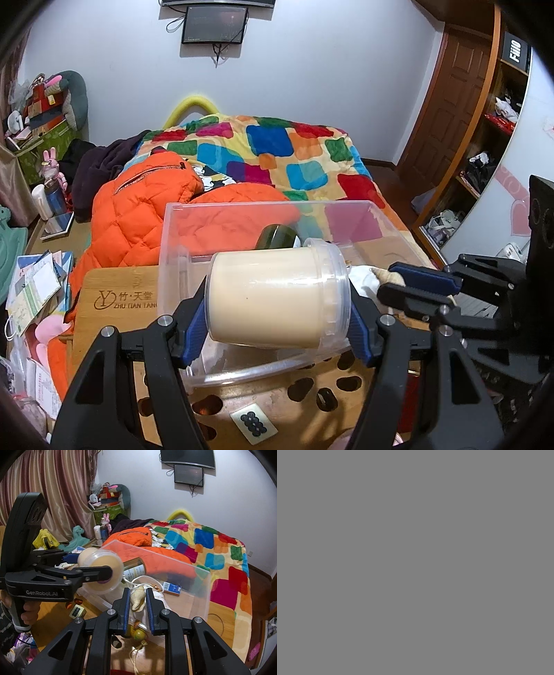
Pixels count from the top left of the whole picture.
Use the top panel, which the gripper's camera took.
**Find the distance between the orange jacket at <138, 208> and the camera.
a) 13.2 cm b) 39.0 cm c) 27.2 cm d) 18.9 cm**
c)

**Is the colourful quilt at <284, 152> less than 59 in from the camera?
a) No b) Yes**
b)

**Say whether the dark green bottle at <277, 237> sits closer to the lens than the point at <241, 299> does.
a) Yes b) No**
b)

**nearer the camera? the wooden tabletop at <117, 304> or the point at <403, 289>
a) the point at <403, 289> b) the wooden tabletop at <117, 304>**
a)

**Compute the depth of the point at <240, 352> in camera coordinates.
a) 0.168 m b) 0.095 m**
a)

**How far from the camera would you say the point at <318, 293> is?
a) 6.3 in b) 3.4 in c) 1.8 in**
b)

